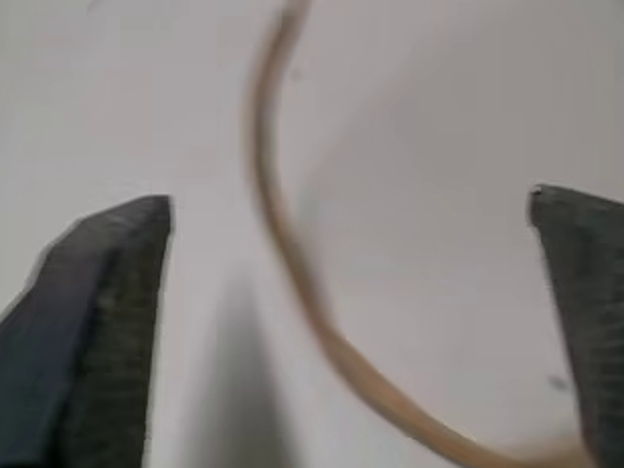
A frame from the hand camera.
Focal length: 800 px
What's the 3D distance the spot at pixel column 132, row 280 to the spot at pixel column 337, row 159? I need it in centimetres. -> ~6.5 centimeters.
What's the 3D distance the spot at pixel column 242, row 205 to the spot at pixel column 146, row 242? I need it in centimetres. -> ~4.9 centimeters.
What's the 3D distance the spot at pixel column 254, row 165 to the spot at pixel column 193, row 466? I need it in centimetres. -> ~5.4 centimeters.
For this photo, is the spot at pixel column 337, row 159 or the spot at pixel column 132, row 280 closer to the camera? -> The spot at pixel column 132, row 280.
